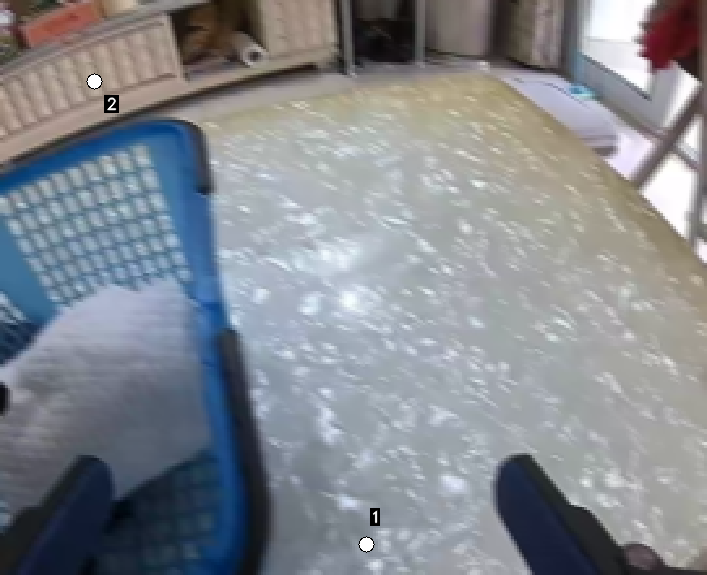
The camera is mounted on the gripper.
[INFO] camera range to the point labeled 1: 21 centimeters
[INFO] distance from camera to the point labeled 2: 129 centimeters
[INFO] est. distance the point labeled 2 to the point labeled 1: 165 centimeters
